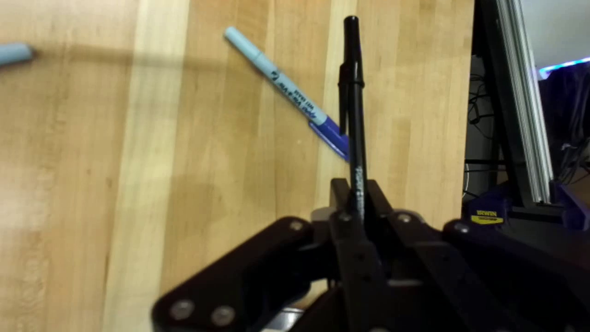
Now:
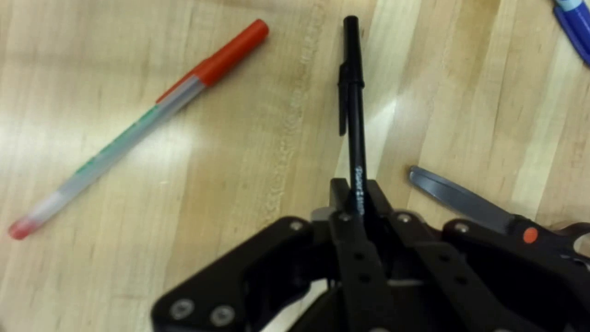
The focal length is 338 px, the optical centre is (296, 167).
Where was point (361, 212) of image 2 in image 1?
on the gripper
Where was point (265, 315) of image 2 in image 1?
on the gripper
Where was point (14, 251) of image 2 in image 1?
out of view
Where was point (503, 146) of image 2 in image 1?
hidden
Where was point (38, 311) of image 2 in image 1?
out of view
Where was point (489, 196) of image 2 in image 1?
hidden
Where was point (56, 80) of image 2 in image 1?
out of view
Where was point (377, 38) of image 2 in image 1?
[135, 182]
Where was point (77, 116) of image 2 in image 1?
out of view
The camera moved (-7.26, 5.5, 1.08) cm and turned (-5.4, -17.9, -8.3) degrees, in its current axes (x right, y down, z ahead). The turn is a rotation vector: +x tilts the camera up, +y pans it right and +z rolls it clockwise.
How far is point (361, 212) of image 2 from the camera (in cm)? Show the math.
Match in image 1: it moves with the camera, so can't triangulate
Depth by eye: about 15.2 cm
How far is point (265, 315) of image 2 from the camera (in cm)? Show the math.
Match in image 1: it moves with the camera, so can't triangulate
Depth by eye: about 10.2 cm
